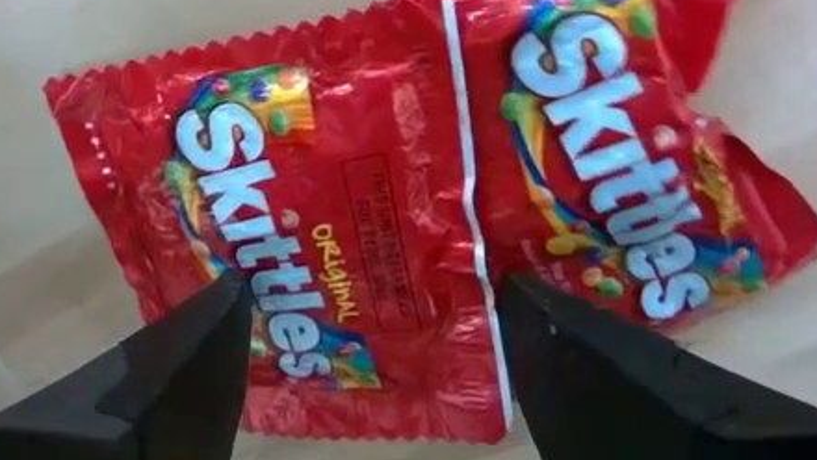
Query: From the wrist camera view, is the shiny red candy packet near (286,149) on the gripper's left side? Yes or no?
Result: yes
